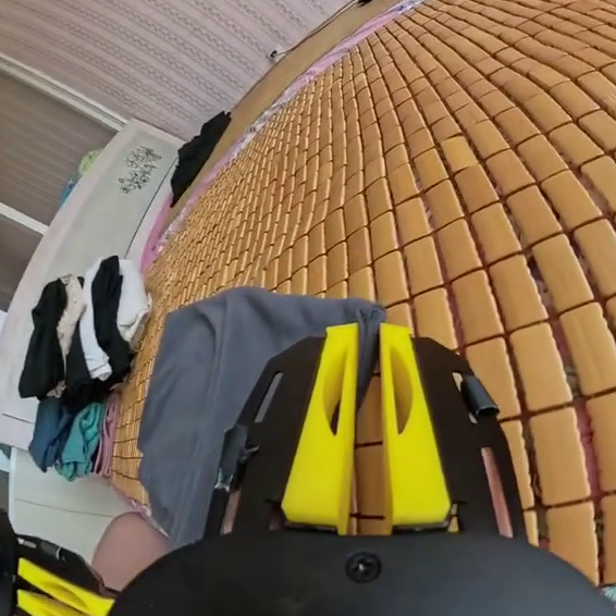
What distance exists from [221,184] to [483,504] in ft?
2.908

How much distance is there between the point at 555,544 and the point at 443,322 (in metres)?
0.126

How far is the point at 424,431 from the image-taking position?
0.069 metres

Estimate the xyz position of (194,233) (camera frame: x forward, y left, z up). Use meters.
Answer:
(0.768, 0.297, 0.192)

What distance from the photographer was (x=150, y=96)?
5.432 ft

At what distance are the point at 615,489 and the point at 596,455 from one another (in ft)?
0.056

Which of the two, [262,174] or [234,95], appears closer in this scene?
[262,174]

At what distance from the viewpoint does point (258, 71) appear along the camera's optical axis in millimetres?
1549

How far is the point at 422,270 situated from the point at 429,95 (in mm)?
221

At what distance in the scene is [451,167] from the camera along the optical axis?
0.198 metres

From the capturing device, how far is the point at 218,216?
2.173 feet

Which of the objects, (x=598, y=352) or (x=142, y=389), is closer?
(x=598, y=352)

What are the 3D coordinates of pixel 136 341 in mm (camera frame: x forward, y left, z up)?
(805, 487, -85)

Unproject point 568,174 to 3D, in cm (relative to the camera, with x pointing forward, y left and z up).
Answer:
(12.7, -14.7, 8.2)

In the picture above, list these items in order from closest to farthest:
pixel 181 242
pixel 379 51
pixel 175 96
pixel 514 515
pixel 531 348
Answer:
1. pixel 514 515
2. pixel 531 348
3. pixel 379 51
4. pixel 181 242
5. pixel 175 96

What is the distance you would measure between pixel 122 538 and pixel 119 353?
449 millimetres

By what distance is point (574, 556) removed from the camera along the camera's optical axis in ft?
0.215

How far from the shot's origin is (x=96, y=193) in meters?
1.457

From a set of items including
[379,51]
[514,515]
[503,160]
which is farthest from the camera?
[379,51]

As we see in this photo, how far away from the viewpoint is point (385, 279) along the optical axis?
8.09 inches

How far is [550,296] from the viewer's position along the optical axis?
11.9cm

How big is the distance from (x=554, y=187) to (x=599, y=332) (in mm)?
91

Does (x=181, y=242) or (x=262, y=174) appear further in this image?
(x=181, y=242)
